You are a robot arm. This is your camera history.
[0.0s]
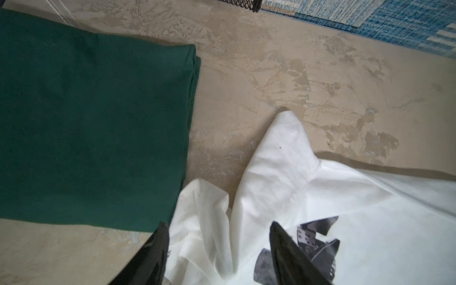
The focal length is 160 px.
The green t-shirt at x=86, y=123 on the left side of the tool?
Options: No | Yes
Yes
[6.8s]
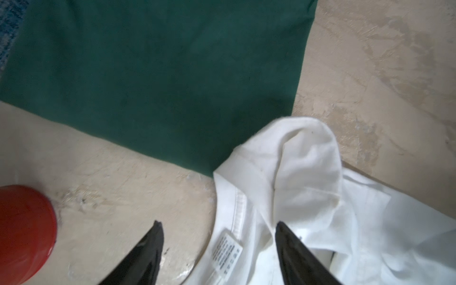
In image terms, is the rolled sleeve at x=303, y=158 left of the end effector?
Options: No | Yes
No
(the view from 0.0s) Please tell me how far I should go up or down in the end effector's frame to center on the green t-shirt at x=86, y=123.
up 1.7 centimetres
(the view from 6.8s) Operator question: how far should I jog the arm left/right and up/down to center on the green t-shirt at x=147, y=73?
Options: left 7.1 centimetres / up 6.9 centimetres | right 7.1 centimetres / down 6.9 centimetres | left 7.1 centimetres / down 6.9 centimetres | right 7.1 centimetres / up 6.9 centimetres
left 7.1 centimetres / up 6.9 centimetres
